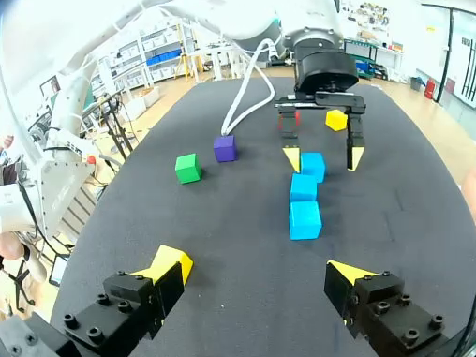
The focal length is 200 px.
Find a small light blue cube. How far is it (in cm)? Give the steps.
Pixel: (304, 186)
Endpoints: (290, 187), (317, 189)
Size in pixels = √((317 - 290)² + (189 - 187)²) = 27 px
Real size ≈ 3.0 cm
Distance = focal length × real size / size in pixels = 200 × 3.0 / 27 = 22.2 cm
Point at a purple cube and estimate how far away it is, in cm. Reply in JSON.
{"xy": [224, 145], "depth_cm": 28.8}
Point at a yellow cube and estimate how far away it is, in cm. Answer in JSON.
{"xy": [334, 117], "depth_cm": 33.7}
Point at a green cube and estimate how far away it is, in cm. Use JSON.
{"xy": [186, 164], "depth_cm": 26.5}
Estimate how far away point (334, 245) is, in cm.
20.3
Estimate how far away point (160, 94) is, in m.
2.997
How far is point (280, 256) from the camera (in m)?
0.201
